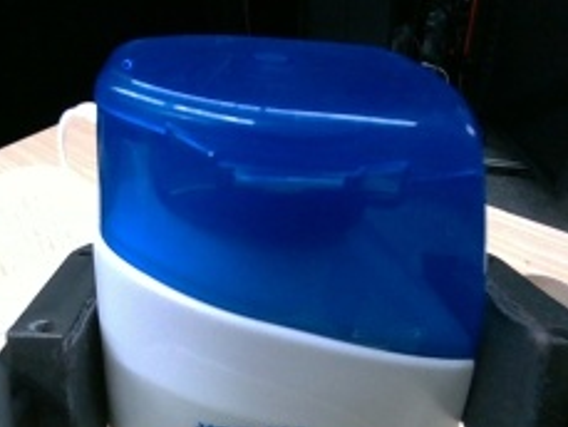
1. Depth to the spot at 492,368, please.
8.2 cm
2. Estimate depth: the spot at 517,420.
7.6 cm
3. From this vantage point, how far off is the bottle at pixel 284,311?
6.6 cm
